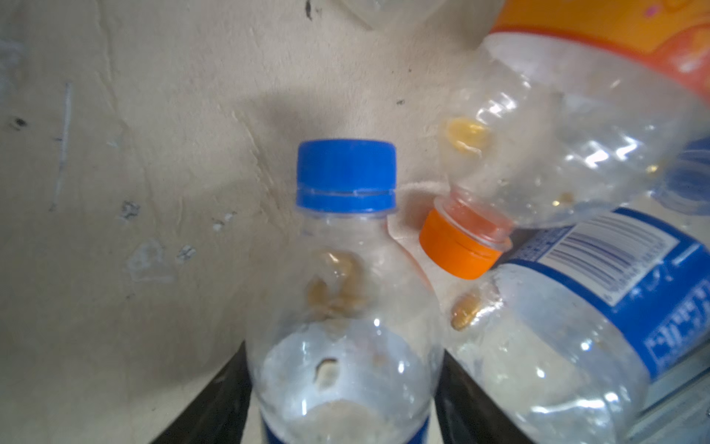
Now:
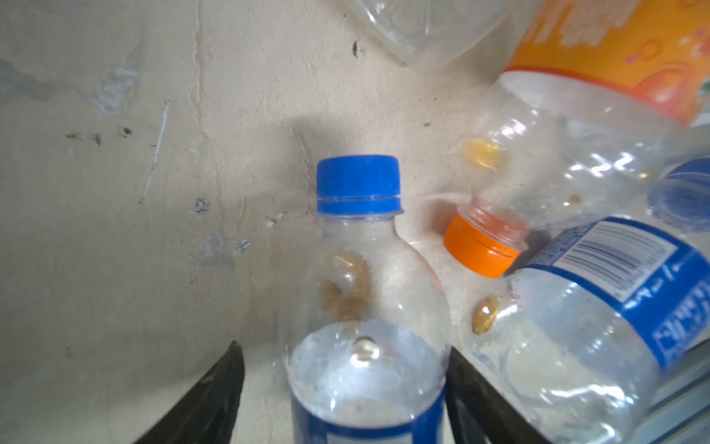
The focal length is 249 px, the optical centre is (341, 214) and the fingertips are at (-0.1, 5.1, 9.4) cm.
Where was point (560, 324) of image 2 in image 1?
[544, 329]
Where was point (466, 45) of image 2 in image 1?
[438, 1]
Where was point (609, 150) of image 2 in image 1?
[611, 136]
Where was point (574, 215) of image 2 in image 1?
[565, 214]
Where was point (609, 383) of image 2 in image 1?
[594, 396]
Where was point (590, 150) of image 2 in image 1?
[588, 136]
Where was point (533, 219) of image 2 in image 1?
[517, 218]
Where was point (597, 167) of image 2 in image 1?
[594, 156]
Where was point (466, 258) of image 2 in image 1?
[443, 258]
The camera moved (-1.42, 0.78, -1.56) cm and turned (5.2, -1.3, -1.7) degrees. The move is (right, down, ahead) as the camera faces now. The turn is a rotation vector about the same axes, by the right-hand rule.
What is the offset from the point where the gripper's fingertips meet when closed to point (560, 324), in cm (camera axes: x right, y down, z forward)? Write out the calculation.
In image 1: (544, 329)
Lens distortion: small
Without the rotation = (544, 329) rotated by (-5.2, 1.3, 1.7) degrees = (560, 367)
Shift in y = 367 - 324 = 43 px
Pixels from centre = 367 - 214 = 153 px
Depth = (focal length * move down - pixels from centre * move ahead) / shift = (249 * 0.78 - 153 * (-1.56)) / 43 = (194.22 - (-238.68)) / 43 = 432.9 / 43 = 10.1 cm
Right of the camera: about 8.9 cm
Down from the camera: about 4.2 cm
Offset = (right, down, depth) - fingertips = (8.9, 4.2, 10.1) - (-0.1, 5.1, 9.4) = (9.0, -0.9, 0.7) cm
Is that point where the fingertips would close? no
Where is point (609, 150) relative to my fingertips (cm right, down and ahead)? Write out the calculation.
In image 1: (611, 136)
Lens distortion: small
Without the rotation = (611, 136) rotated by (-5.2, 1.3, 1.7) degrees = (619, 167)
Shift in y = 167 - 150 = 17 px
Pixels from centre = 167 - 214 = -47 px
Depth = (focal length * move down - pixels from centre * move ahead) / shift = (249 * 0.78 - (-47) * (-1.56)) / 17 = (194.22 - 73.32) / 17 = 120.9 / 17 = 7.1 cm
Right of the camera = (x - centre x) * depth / focal length = (609 - 341) * 7.1 / 249 = 7.6 cm
Down from the camera = (y - centre y) * depth / focal length = (150 - 214) * 7.1 / 249 = -1.8 cm
Offset = (right, down, depth) - fingertips = (7.6, -1.8, 7.1) - (-0.1, 5.1, 9.4) = (7.7, -6.9, -2.3) cm
Is that point where the fingertips would close? no
